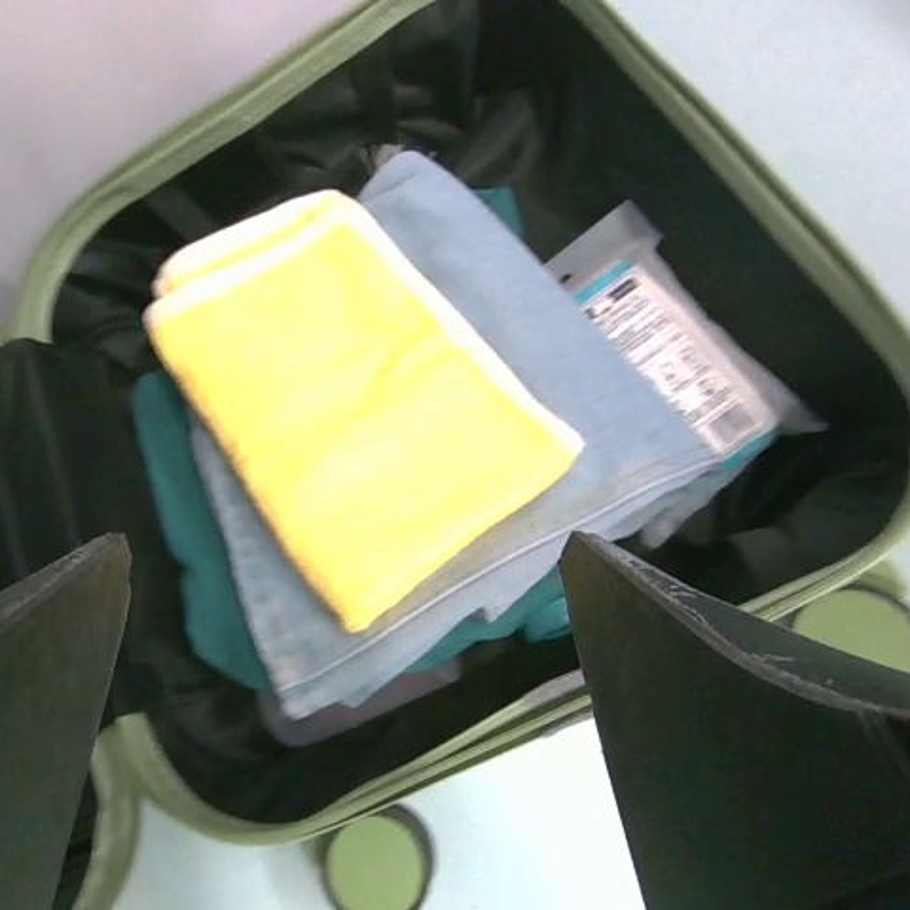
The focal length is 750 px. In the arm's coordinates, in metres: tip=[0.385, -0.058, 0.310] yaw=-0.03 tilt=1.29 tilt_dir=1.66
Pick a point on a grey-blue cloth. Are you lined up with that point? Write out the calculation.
Grey-blue cloth: at (554, 380)
Going straight down, the gripper lands at: (542, 670)
Error right in the picture: about 0.024 m
Error up in the picture: about 0.129 m
Picture right, in the arm's axes = (cos(yaw), sin(yaw)) = (cos(-0.03), sin(-0.03)) = (1.000, -0.030)
Picture up, in the arm's axes = (-sin(yaw), cos(yaw)) = (0.030, 1.000)
Move = error right * picture right + error up * picture up = 0.024 * (1.000, -0.030) + 0.129 * (0.030, 1.000) = (0.028, 0.128) m
Goal = tip + move = (0.385, -0.058) + (0.028, 0.128) = (0.413, 0.070) m
Length of the move = sqrt(0.028^2 + 0.128^2) = 0.131 m
Lined up (within 0.02 m)? 0.131 >= 0.02, so no
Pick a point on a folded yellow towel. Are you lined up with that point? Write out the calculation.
Folded yellow towel: at (355, 389)
Going straight down, the gripper lands at: (542, 670)
Error right in the picture: about -0.068 m
Error up in the picture: about 0.132 m
Picture right, in the arm's axes = (cos(yaw), sin(yaw)) = (cos(-0.03), sin(-0.03)) = (1.000, -0.030)
Picture up, in the arm's axes = (-sin(yaw), cos(yaw)) = (0.030, 1.000)
Move = error right * picture right + error up * picture up = -0.068 * (1.000, -0.030) + 0.132 * (0.030, 1.000) = (-0.064, 0.134) m
Goal = tip + move = (0.385, -0.058) + (-0.064, 0.134) = (0.321, 0.076) m
Length of the move = sqrt((-0.064)^2 + 0.134^2) = 0.148 m
Lined up (within 0.02 m)? 0.148 >= 0.02, so no
